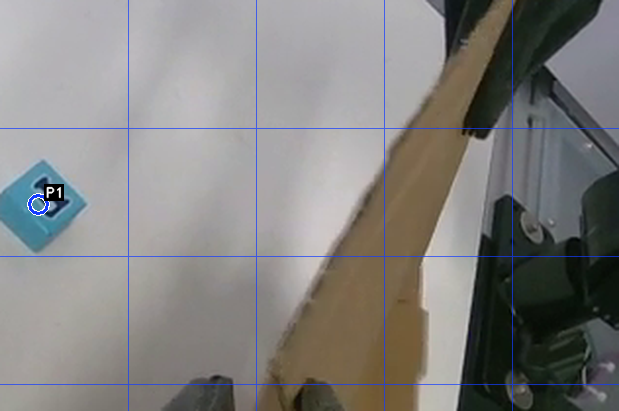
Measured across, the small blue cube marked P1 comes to 3.4 centimeters.
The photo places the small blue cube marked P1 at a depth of 34.8 centimeters.
